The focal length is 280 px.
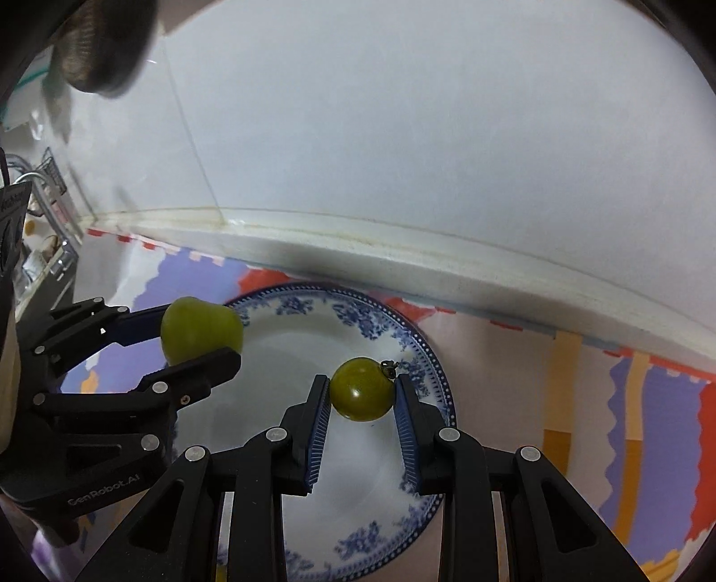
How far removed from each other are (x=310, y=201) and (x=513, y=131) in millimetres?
145

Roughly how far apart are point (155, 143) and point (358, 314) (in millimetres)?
267

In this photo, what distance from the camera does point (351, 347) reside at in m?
0.191

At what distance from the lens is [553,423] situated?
0.143m

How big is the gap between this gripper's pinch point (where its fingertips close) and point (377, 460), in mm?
56

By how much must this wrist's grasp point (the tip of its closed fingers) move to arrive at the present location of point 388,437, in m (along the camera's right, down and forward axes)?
(0.014, 0.041, 0.023)

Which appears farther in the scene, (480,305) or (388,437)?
(480,305)

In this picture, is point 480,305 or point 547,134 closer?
point 547,134

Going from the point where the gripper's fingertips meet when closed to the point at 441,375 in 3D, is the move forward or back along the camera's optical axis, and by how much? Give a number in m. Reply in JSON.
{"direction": "forward", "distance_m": 0.035}

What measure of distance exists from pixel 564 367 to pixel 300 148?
242 mm

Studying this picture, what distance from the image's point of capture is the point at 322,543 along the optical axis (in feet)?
0.363

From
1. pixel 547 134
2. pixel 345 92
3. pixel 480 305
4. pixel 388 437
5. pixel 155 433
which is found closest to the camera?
pixel 155 433

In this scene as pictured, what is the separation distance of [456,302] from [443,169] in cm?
9.6

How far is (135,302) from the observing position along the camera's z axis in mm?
253

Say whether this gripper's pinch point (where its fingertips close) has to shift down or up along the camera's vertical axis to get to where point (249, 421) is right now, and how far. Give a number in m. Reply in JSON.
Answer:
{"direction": "down", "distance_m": 0.040}

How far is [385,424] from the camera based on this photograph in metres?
0.158

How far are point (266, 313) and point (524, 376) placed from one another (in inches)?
7.86

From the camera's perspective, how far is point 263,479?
5.5 cm

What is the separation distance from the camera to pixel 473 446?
0.067m

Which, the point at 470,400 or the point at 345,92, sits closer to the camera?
the point at 345,92

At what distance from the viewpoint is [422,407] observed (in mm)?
89

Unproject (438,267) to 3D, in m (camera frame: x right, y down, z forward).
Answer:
(0.052, -0.027, 0.181)

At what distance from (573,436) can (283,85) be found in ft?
0.973

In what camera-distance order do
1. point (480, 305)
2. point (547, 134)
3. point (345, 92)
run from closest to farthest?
point (547, 134)
point (345, 92)
point (480, 305)

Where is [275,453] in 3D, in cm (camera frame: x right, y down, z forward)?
(-2.4, 4.0, 6.6)

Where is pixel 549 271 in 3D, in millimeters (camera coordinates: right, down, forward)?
(128, -25, 156)

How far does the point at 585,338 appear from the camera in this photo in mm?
163
